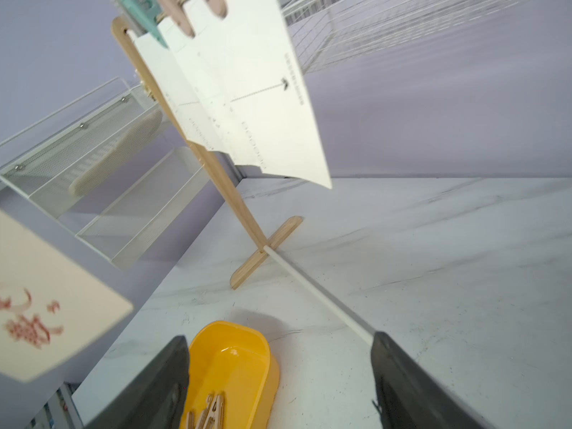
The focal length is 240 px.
depth reading for point (323,295) - 437 mm
real distance point (206,365) to point (323,295) - 240 mm
distance from camera to point (98,64) - 552 mm
point (185,411) observed depth - 398 mm
point (146,55) depth value - 268 mm
line length point (477,121) to point (185,411) - 697 mm
